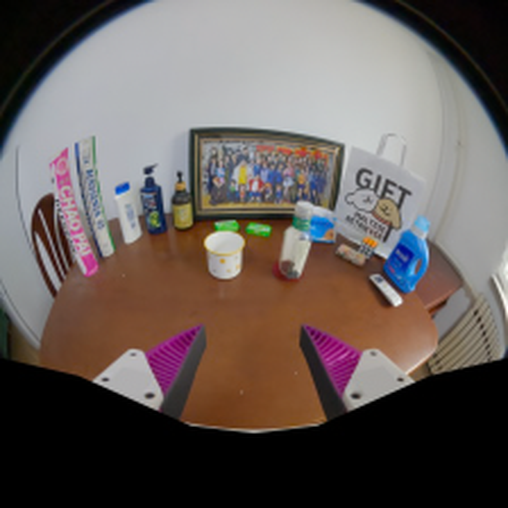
Operator: Not the length, the width: how wide is the small white paper cup at (223, 255)?
Robot: 7.9 cm
Operator: Longest visible extent of the small white paper cup at (223, 255)?
Robot: It measures roughly 11.8 cm.
Operator: Give me the range from the camera to the brown wooden tabletop at (239, 329).
Robot: 38.5 cm, roughly.
